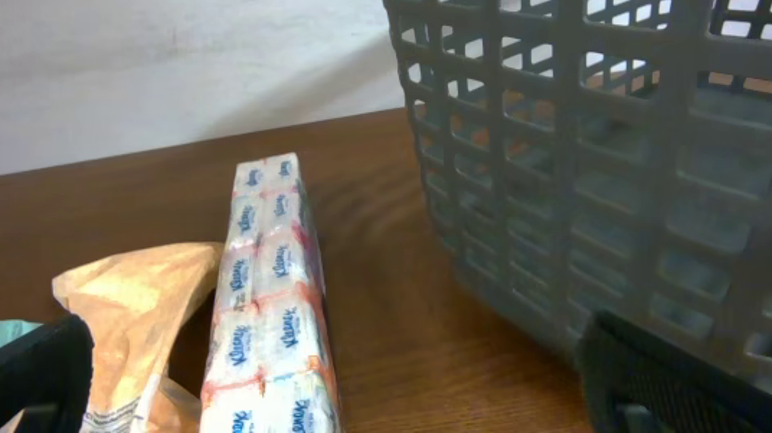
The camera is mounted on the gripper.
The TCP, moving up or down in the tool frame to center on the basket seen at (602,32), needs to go 49 mm up.
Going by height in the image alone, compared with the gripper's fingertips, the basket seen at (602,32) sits higher.
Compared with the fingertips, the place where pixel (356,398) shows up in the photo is lower.
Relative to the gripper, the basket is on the right.
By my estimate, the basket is 142 mm from the camera.
